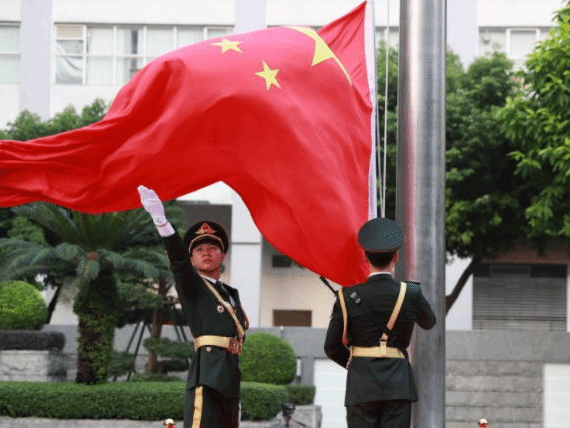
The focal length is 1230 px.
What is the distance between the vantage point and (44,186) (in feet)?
26.7

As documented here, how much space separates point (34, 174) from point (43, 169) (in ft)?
0.22

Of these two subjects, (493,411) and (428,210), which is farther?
(493,411)

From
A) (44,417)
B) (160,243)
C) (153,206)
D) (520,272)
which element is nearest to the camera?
(153,206)

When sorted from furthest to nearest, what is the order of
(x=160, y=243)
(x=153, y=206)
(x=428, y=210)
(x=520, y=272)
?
(x=520, y=272) > (x=160, y=243) > (x=428, y=210) > (x=153, y=206)

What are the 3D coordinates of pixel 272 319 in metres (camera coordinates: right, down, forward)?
(-0.36, 3.12, 36.44)

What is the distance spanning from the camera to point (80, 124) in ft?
96.4

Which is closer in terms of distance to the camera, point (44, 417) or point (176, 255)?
point (176, 255)

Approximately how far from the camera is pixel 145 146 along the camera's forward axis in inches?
325

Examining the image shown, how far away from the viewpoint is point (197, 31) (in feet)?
114

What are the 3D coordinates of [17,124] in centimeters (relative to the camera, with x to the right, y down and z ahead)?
(-657, -219, 3015)

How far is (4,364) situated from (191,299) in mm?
15172

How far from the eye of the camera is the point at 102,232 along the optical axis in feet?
66.1

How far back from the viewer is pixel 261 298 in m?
35.8

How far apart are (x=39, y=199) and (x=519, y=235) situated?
20.4 m

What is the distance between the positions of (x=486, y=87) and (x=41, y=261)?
11551 millimetres

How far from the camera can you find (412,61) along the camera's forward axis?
29.5ft

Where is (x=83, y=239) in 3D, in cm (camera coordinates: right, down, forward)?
(-332, 41, 2021)

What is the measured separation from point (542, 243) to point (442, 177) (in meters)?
20.0

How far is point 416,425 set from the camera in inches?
355

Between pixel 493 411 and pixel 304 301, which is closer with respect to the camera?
pixel 493 411

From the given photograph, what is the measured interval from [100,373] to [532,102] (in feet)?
34.2

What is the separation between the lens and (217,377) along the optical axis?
7.43m
